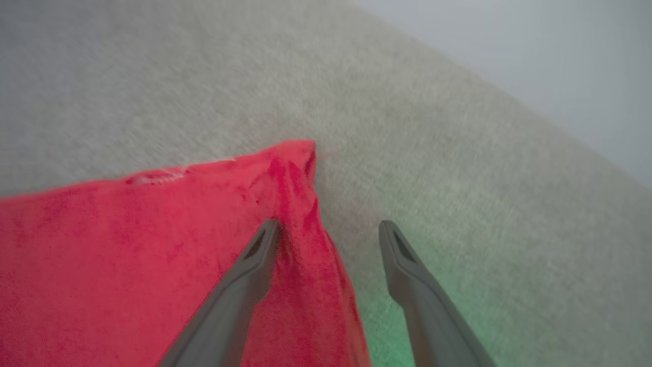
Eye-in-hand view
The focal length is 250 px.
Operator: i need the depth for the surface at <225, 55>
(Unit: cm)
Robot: 14.3 cm
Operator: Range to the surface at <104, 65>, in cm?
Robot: 13.8 cm
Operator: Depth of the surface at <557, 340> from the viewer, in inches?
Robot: 4.3 in
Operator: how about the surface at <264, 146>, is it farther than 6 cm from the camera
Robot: yes
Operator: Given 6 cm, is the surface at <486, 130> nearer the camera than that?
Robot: no
